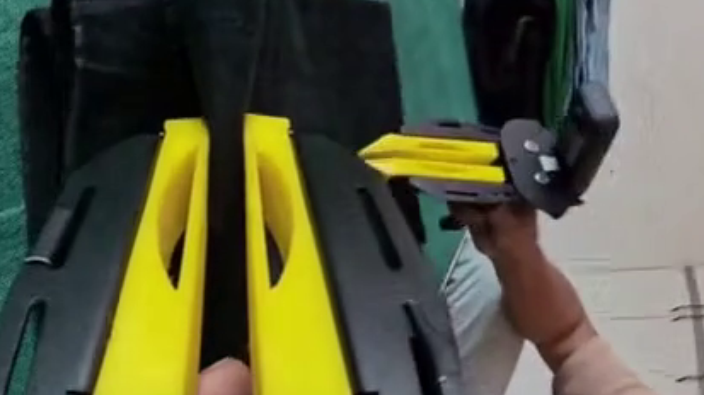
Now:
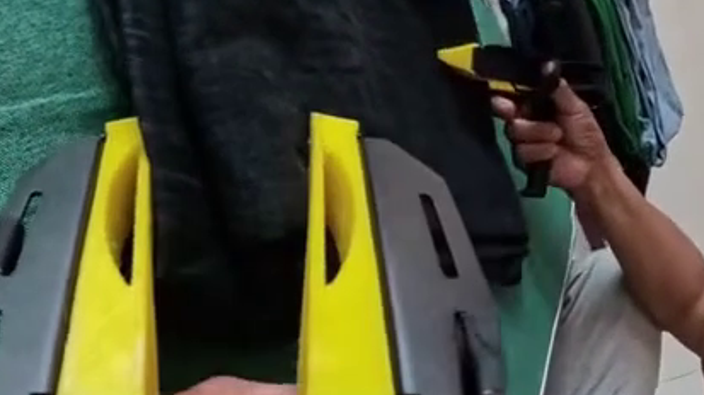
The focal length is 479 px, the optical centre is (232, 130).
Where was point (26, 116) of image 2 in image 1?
out of view
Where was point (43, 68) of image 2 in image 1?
out of view
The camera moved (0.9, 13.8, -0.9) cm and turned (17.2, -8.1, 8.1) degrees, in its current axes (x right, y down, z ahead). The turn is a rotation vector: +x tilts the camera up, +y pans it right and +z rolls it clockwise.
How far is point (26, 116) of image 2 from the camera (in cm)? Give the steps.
Same point in image 1: out of view, so can't triangulate
Depth ≈ 20.7 cm
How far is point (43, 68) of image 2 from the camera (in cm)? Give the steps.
Same point in image 1: out of view, so can't triangulate
Depth ≈ 22.1 cm
